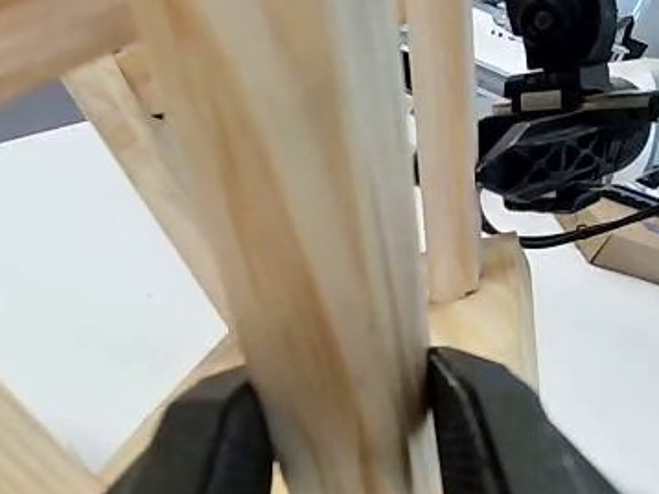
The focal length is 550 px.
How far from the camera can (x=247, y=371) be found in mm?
80

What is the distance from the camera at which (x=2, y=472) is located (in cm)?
13.2

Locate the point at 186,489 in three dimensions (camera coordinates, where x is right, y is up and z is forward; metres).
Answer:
(-0.016, -0.027, 0.059)

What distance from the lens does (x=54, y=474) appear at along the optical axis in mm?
142

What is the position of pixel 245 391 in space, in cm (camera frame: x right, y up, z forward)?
(-1.2, -2.0, 7.7)

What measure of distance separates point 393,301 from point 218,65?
3.6cm

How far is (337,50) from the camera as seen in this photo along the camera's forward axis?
6.8 cm

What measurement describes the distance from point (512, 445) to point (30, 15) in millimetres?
80

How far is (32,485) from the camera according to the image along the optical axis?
13.7 centimetres

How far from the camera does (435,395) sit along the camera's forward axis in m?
0.09

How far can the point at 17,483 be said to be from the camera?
134 mm

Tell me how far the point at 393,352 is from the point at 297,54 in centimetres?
4.0

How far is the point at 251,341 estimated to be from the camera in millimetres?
77

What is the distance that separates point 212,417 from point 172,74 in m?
0.04

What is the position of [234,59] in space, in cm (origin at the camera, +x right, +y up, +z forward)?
(-1.0, 2.0, 6.6)

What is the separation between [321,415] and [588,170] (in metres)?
0.28

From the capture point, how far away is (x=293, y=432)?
8.0cm
